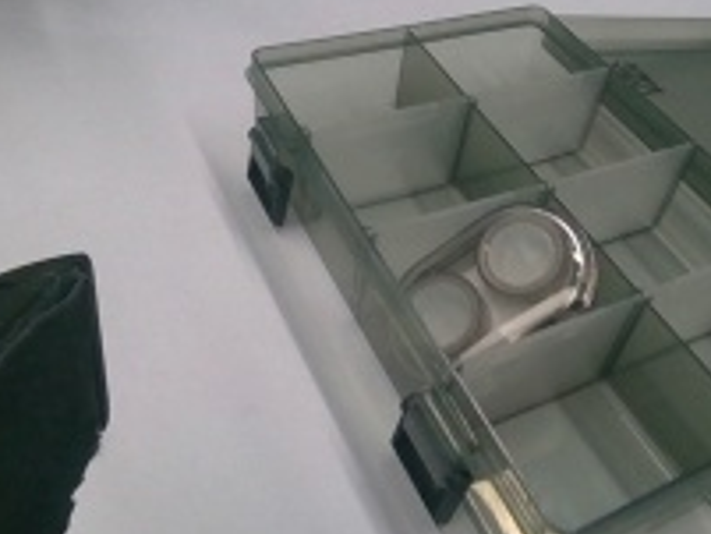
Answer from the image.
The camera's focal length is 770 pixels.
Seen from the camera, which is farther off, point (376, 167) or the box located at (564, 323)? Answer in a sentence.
Of point (376, 167) and the box located at (564, 323), the one farther from the camera is point (376, 167).

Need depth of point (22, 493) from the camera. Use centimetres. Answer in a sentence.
From the viewpoint of this photo, point (22, 493) is 7 cm away.

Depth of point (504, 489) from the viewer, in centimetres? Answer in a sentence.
Along the camera's viewing axis, point (504, 489) is 17 cm out.

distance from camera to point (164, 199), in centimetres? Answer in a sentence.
Point (164, 199) has a depth from the camera of 28 cm.

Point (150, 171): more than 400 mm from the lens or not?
no

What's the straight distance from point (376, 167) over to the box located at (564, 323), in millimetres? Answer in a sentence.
Taking depth into account, point (376, 167) and the box located at (564, 323) are 97 mm apart.

